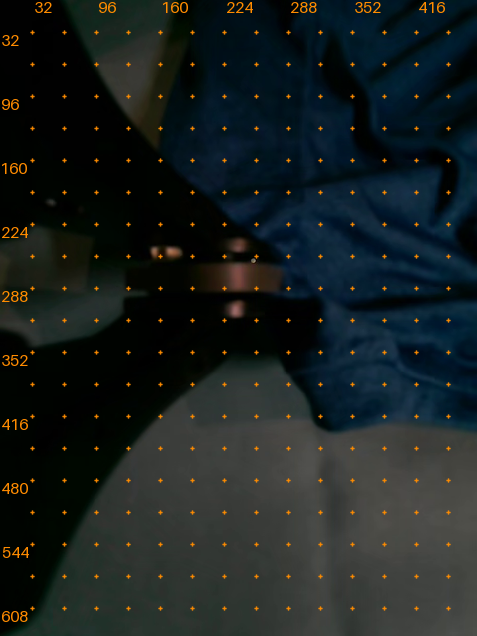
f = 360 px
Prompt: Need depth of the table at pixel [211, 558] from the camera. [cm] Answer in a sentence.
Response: The table at pixel [211, 558] is at a depth of 13.8 cm.

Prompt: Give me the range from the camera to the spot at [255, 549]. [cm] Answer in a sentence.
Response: The estimated depth of the spot at [255, 549] from the camera is 13.9 cm.

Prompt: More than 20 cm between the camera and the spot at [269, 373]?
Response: No.

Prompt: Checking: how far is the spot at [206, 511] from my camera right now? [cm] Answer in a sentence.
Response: From the viewpoint of this photo, the spot at [206, 511] is 14.2 cm away.

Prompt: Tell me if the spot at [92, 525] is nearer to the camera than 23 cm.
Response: Yes.

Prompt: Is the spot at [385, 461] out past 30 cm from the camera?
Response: No.

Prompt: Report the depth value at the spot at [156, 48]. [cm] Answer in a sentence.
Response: The spot at [156, 48] has a depth from the camera of 17.6 cm.

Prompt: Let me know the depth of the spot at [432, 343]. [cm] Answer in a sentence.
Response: In camera coordinates, the spot at [432, 343] has a depth of 13.2 cm.

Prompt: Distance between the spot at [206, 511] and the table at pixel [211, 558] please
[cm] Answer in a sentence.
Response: Measured point to point, the spot at [206, 511] and the table at pixel [211, 558] are 1.5 cm apart.

